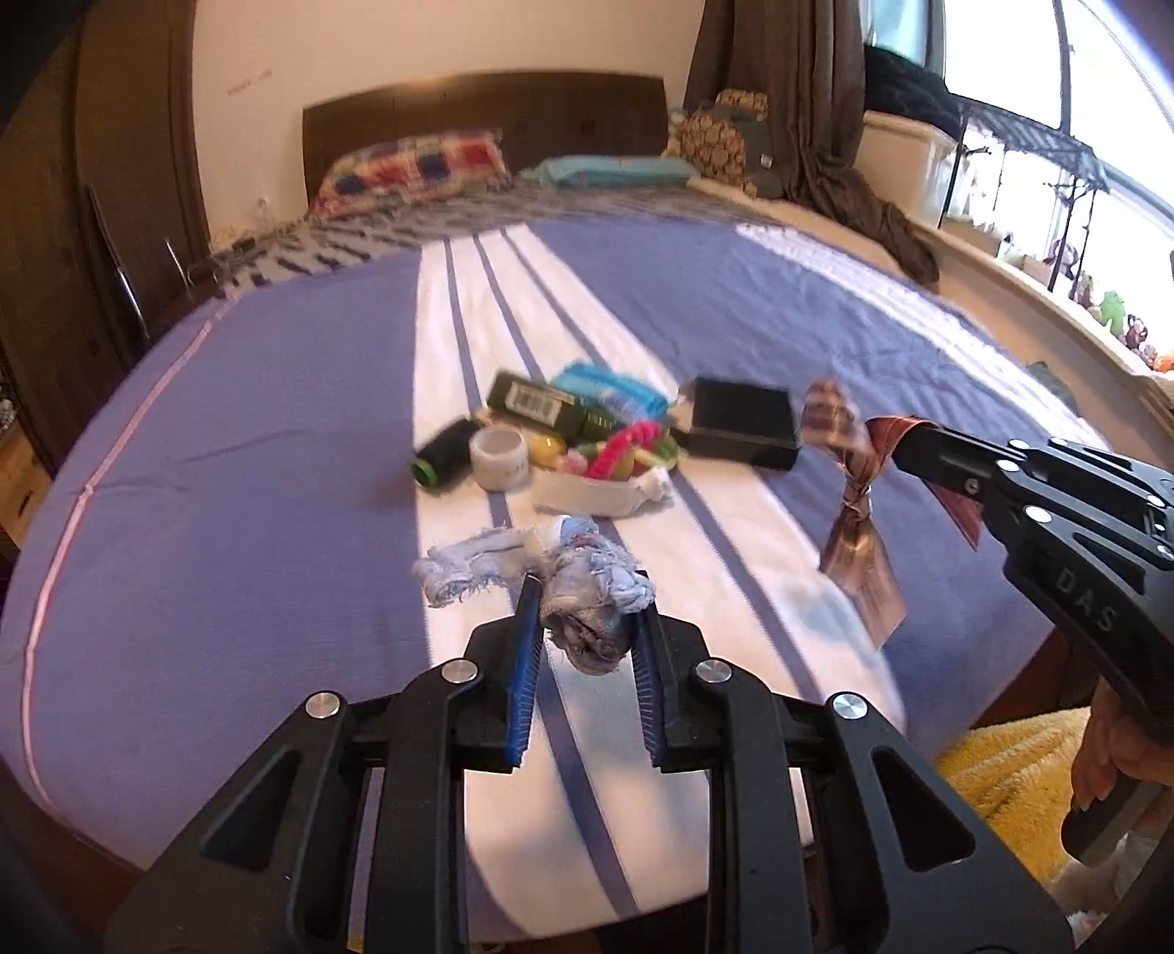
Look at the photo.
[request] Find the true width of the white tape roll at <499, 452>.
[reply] Around 3.2cm
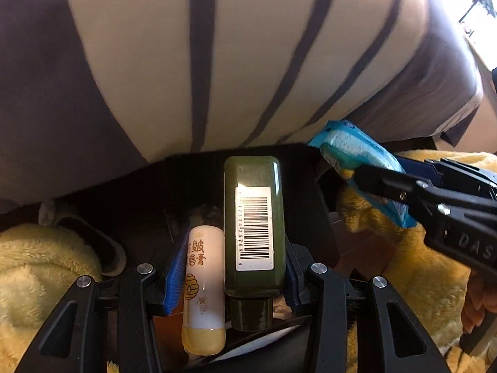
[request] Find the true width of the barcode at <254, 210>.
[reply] Around 1.4cm
